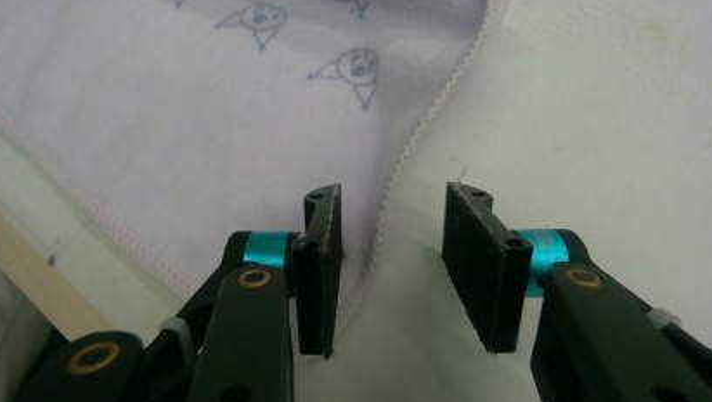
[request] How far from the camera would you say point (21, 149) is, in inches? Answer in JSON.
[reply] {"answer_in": 5.8}
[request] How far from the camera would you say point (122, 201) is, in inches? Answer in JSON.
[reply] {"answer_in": 5.3}
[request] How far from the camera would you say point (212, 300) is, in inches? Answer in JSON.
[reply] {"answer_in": 2.6}
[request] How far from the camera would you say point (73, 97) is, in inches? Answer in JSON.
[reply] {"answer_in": 6.1}
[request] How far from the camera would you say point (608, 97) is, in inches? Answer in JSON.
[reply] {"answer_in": 5.1}
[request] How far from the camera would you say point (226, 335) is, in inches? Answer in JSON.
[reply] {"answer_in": 2.1}
